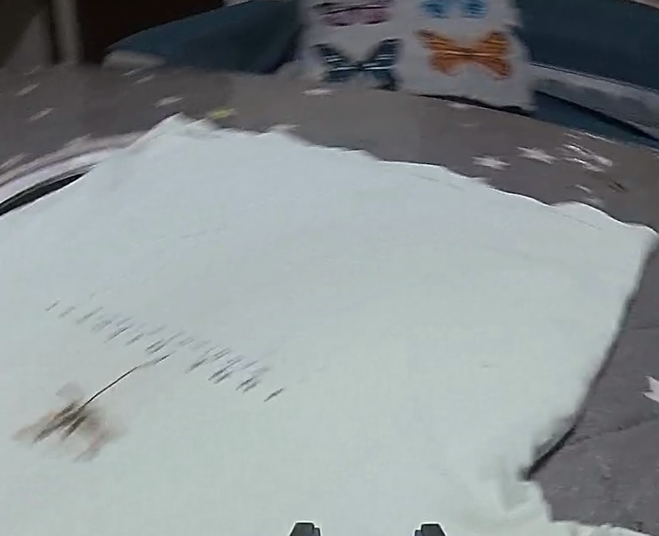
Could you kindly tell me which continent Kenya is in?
Kenya is in Africa.

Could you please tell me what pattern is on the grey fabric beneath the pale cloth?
The grey fabric has a pattern of white stars.

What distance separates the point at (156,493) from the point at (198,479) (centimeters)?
1.6

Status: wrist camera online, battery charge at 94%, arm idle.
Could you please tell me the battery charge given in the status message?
94%

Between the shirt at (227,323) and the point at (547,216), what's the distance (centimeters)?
20.8

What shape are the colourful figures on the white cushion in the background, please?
They are shaped like butterflies.

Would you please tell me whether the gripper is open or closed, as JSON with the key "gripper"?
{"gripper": "open"}

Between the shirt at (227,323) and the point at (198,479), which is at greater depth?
shirt at (227,323)

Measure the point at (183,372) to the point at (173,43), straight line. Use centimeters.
148.7

